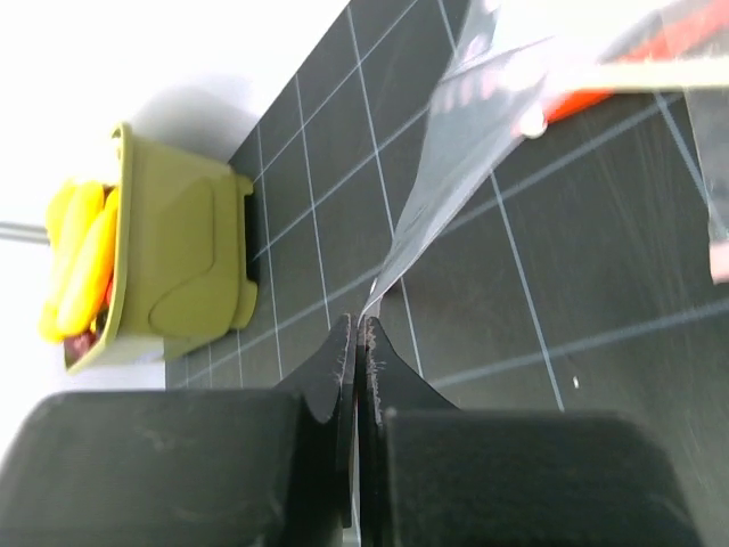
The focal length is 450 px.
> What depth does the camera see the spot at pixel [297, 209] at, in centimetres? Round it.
51 cm
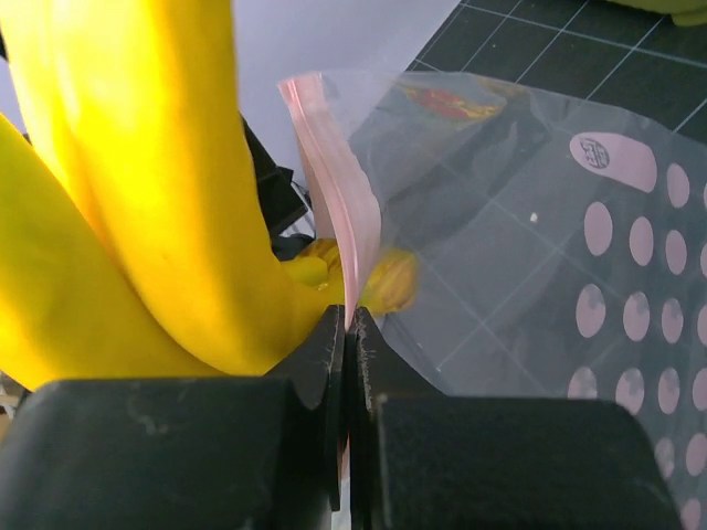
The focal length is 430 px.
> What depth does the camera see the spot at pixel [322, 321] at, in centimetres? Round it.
12 cm
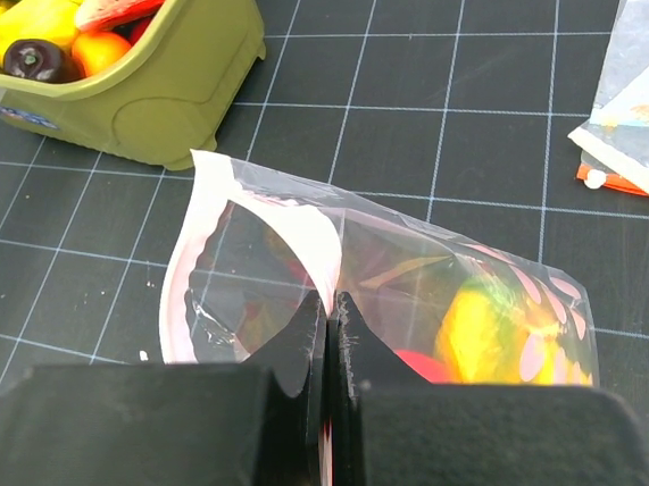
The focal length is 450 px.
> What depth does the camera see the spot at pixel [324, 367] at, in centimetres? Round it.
9 cm
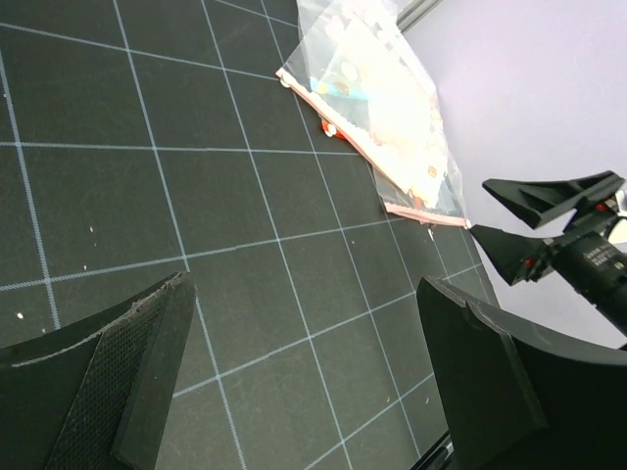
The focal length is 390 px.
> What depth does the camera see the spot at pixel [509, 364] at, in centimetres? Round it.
8 cm
